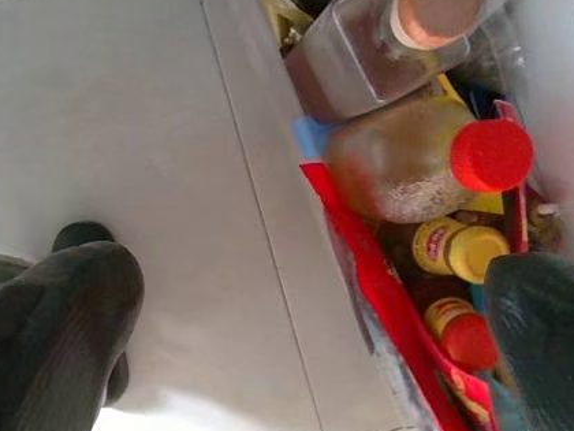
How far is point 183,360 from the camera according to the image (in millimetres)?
672

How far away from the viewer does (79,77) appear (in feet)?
1.998

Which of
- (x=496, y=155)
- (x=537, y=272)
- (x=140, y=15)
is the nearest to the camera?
(x=537, y=272)

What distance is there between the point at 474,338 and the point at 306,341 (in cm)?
40.5

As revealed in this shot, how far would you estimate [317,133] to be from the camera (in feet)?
1.195

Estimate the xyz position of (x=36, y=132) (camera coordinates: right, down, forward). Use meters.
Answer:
(-0.280, -0.093, 0.603)

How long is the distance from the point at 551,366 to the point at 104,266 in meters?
0.070

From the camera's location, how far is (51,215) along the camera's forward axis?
615 millimetres

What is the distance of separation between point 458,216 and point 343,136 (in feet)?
0.270

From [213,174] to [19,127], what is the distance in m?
0.222

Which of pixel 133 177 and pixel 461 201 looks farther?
pixel 133 177

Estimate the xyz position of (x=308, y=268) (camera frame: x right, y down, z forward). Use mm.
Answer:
(26, 67, 691)

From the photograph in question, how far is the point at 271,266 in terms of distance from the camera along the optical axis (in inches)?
26.83

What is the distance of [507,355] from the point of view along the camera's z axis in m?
0.097

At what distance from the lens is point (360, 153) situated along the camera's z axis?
325mm

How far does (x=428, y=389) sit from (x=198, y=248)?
15.38 inches

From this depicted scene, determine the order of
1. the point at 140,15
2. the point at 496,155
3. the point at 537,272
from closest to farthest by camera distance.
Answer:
1. the point at 537,272
2. the point at 496,155
3. the point at 140,15

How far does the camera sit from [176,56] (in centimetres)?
63.1

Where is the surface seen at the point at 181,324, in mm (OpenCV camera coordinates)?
(-130, 134, 667)

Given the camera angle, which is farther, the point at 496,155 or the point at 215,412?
the point at 215,412

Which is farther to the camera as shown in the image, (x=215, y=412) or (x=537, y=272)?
(x=215, y=412)

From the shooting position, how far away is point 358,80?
31.2 cm

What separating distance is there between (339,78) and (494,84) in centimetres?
12.4
